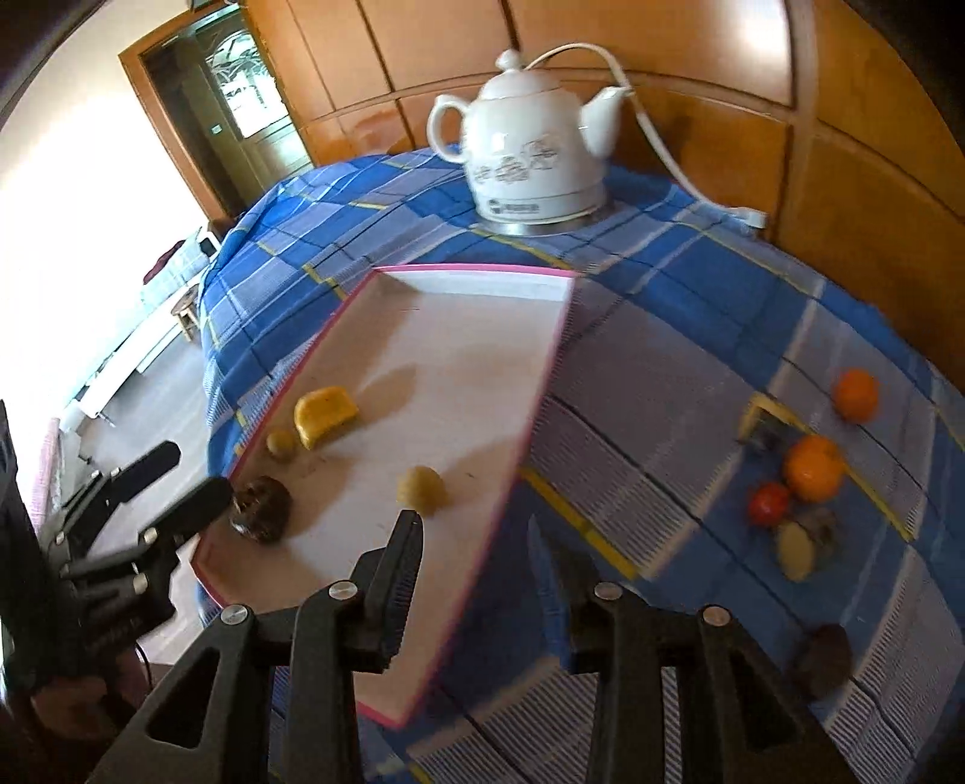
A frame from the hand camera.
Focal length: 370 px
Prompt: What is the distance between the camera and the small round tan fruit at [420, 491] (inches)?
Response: approx. 7.5 in

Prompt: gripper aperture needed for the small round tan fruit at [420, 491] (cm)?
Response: approx. 2.6 cm

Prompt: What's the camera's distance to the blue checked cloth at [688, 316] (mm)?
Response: approx. 236 mm

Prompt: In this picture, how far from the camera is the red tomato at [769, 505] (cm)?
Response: approx. 14.3 cm

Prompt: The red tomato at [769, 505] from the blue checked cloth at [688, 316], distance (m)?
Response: approx. 0.153 m

